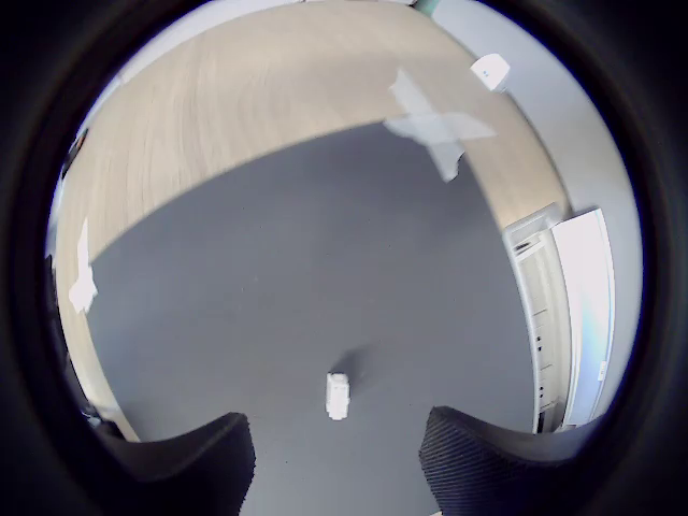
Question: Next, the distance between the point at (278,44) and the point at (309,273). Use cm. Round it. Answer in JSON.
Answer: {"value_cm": 24}

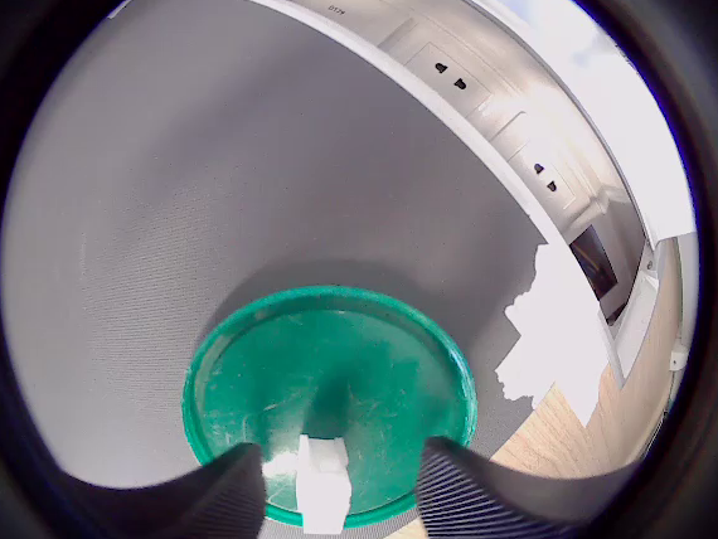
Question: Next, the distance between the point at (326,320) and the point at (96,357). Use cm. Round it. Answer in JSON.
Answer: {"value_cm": 8}

